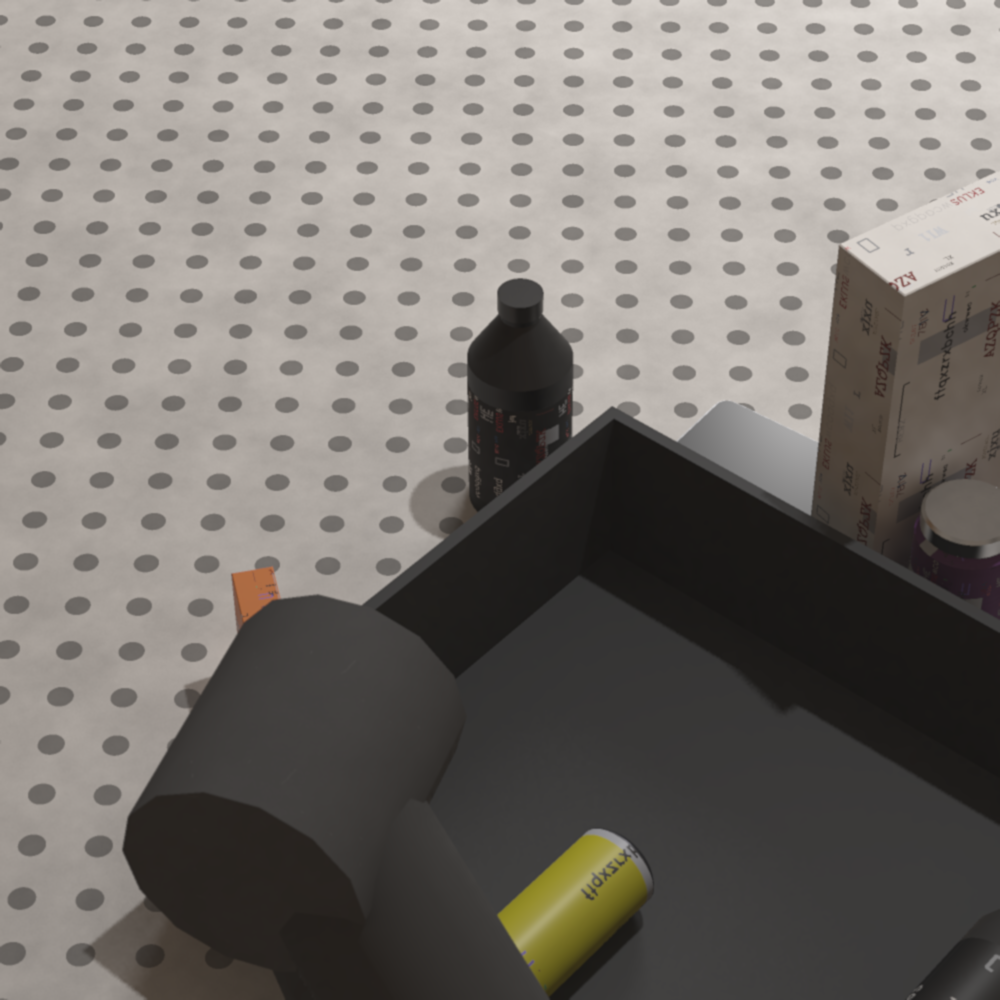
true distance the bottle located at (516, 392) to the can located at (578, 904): 1.2 feet.
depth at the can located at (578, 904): 5.0 feet.
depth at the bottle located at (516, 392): 5.7 feet.
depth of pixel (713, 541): 5.7 feet.
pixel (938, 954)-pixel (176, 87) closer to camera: Pixel (938, 954).
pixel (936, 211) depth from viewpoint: 5.3 feet.
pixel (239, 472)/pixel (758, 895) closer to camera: Pixel (758, 895).
